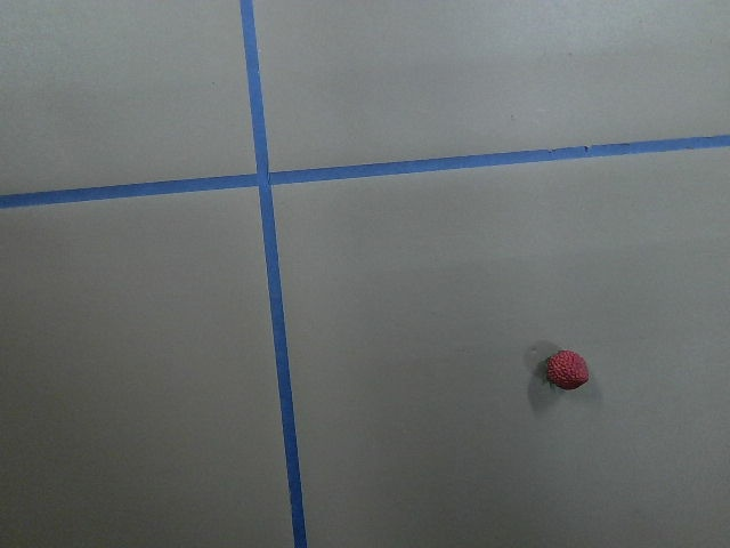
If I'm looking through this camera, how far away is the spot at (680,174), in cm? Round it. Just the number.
44
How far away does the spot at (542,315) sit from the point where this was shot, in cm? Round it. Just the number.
44
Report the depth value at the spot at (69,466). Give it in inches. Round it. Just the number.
16
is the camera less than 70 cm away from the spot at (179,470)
yes
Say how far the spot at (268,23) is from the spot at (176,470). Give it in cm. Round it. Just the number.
36
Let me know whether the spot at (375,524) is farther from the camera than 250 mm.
yes
